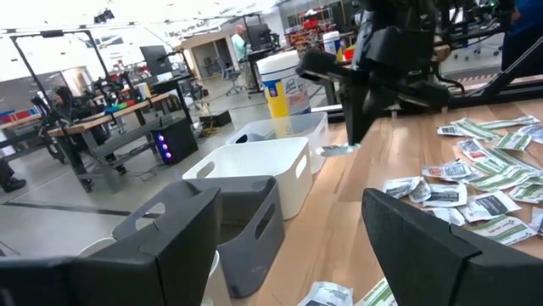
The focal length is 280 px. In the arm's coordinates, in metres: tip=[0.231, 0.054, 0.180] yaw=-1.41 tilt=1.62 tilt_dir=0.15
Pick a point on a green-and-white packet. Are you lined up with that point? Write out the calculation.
Green-and-white packet: pixel (506, 229)
Spot straight below the gripper: below the image
Error right in the image ≈ 0.208 m
Error up in the image ≈ 0.156 m
Image right, in the arm's axes = (cos(yaw), sin(yaw)) = (cos(-1.41), sin(-1.41)) = (0.160, -0.987)
Image up, in the arm's axes = (-sin(yaw), cos(yaw)) = (0.987, 0.160)
Move = error right × image right + error up × image up = 0.208 × (0.160, -0.987) + 0.156 × (0.987, 0.160) = (0.187, -0.180) m
New position = tip + move = (0.231, 0.054) + (0.187, -0.180) = (0.418, -0.126) m
Distance to move = √(0.187² + (-0.180)²) = 0.260 m
Lined up (within 0.02 m)? 0.260 ≥ 0.02, so no
